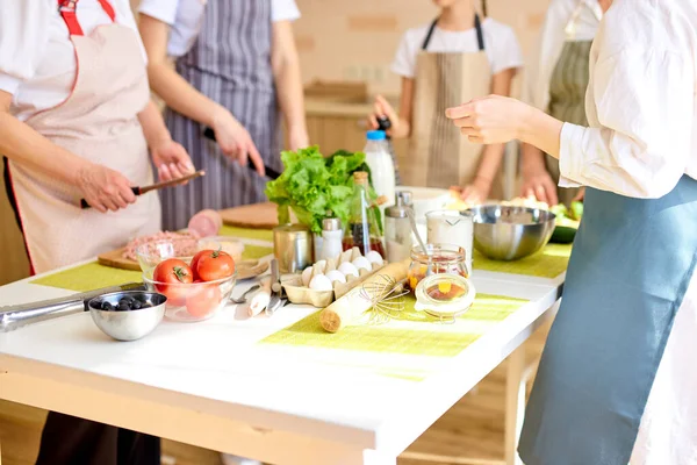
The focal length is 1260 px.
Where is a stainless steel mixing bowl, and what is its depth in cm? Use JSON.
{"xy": [511, 230], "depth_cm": 257.7}
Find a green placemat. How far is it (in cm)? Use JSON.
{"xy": [403, 331], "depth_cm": 217.0}
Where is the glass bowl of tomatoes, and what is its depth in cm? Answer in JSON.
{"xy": [194, 285], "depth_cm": 218.2}
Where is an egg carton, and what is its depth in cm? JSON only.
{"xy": [338, 287], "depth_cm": 229.4}
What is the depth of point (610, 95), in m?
2.145
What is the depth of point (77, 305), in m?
2.243
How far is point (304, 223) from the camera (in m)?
2.548
